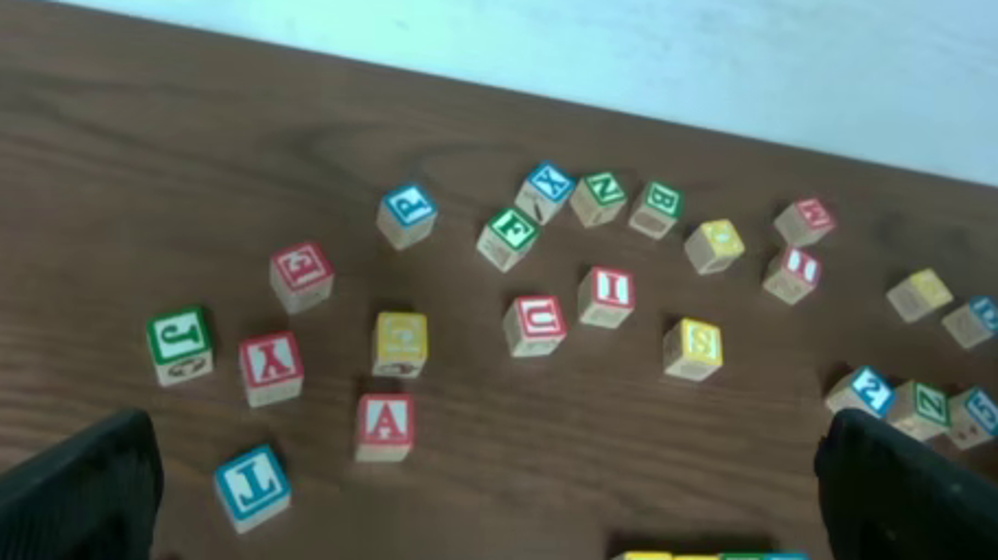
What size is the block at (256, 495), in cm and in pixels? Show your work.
Physical span ≈ 3.4 cm
Opposite edges: (238, 460), (268, 518)
Span in the image = sqrt((268 - 238)^2 + (518 - 460)^2) = 65 px
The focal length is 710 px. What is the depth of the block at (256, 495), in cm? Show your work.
Distance from the camera = focal length * physical span / span in the image = 710 * 3.4 / 65 = 37.1 cm
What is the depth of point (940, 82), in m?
0.635
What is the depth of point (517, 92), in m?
0.638
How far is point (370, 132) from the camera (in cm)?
56.5
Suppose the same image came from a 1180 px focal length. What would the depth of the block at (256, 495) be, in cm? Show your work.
Distance from the camera = focal length * physical span / span in the image = 1180 * 3.4 / 65 = 61.7 cm
